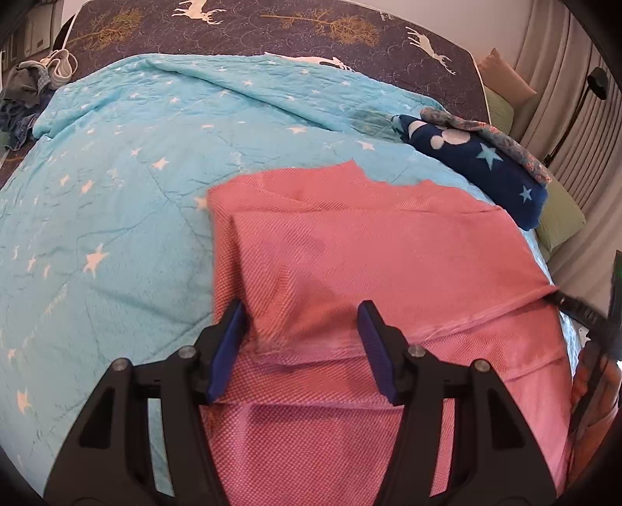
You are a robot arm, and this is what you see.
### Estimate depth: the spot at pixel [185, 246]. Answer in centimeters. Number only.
14.7

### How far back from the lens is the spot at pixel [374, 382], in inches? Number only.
3.8

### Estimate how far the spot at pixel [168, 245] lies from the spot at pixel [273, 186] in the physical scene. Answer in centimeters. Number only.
8.9

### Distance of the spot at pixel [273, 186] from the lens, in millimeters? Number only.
180

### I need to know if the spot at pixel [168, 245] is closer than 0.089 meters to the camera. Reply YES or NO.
NO

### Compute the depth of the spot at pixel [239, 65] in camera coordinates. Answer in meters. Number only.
0.490

